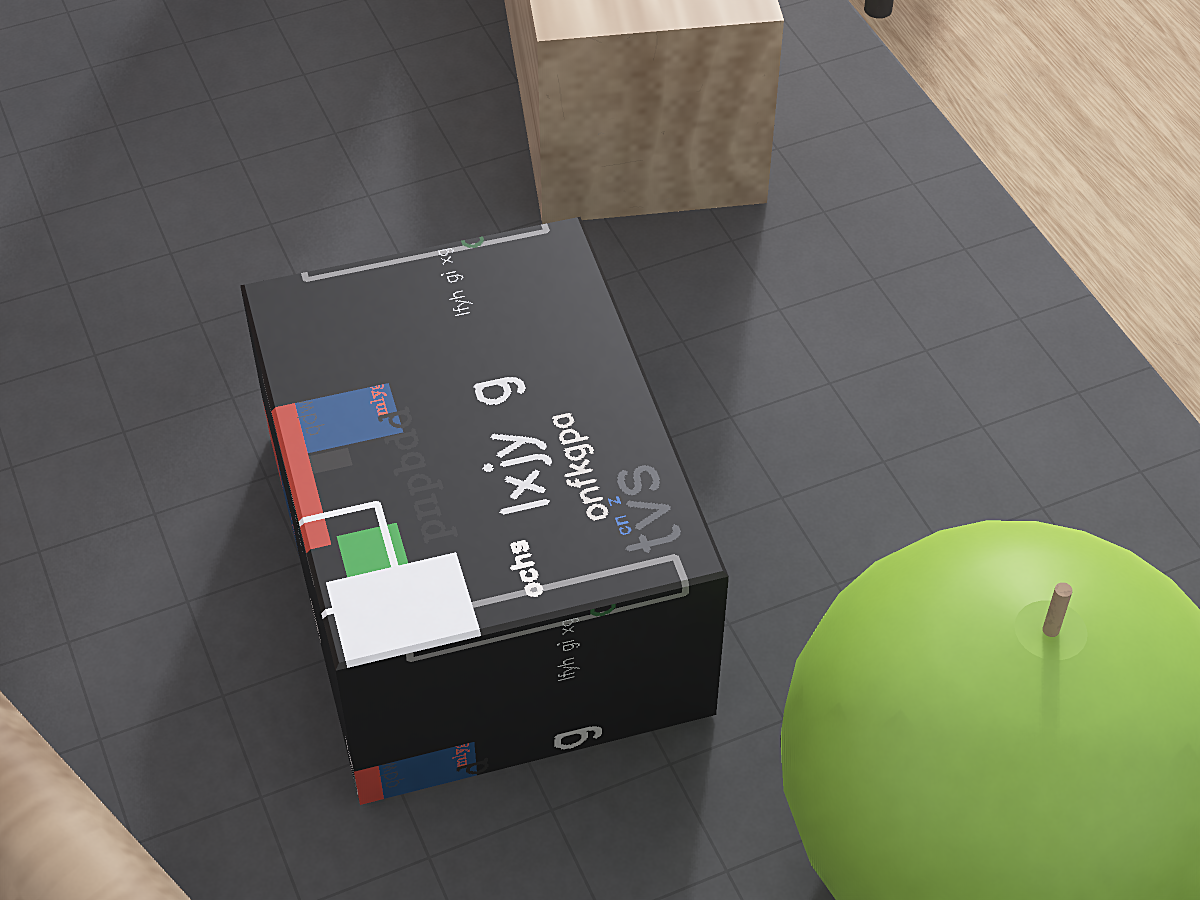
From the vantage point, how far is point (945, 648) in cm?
28.9

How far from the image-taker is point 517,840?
34.3cm

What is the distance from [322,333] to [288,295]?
12 mm

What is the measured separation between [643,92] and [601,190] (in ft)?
0.092

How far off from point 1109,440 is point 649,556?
0.122m

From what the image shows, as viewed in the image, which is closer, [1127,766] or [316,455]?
[1127,766]

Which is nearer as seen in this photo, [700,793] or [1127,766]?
[1127,766]

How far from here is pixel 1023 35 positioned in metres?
1.942

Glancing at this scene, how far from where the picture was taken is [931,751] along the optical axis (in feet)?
0.933

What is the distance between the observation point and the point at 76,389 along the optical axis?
0.409 metres

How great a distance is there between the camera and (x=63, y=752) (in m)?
0.354

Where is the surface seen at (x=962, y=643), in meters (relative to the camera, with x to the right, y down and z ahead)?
(0.053, 0.028, 0.289)

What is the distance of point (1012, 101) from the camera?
6.164 feet

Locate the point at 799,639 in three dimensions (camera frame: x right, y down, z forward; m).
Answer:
(0.037, 0.035, 0.370)

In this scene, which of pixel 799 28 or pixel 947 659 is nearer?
pixel 947 659

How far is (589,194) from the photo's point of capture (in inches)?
17.13

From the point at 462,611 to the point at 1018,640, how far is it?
0.292 ft
